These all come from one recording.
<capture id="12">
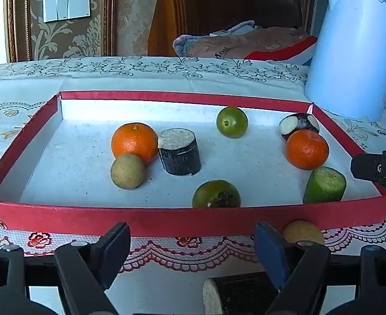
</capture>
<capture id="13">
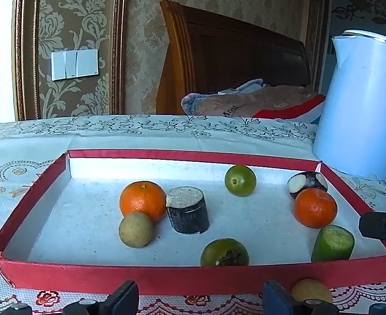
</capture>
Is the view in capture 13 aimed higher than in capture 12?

yes

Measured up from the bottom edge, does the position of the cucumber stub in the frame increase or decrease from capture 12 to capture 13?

decrease

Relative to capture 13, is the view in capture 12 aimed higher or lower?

lower

